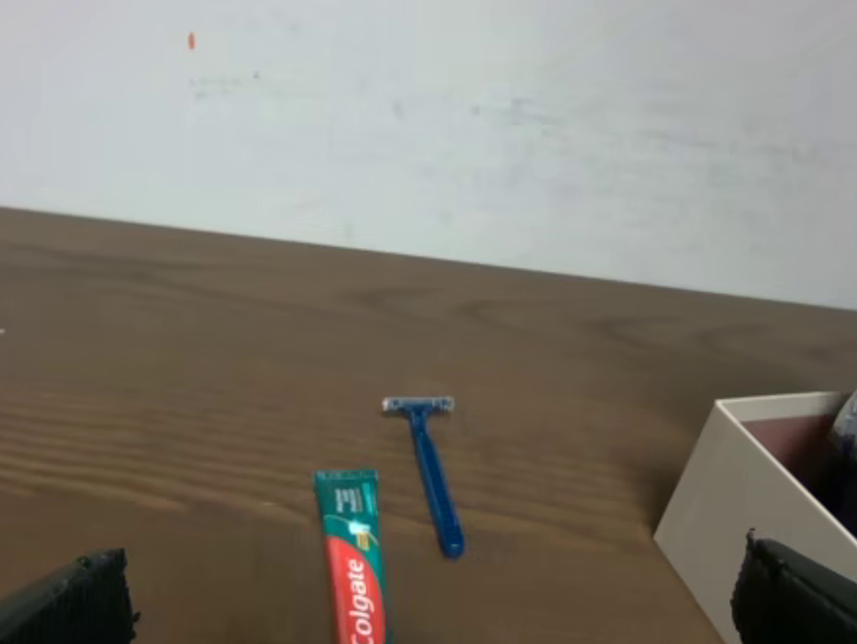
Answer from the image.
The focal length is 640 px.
**distance left right from fingers to the toothpaste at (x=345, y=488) in millimetres?**
left 39

**What is the depth value of the toothpaste in millimetres?**
326

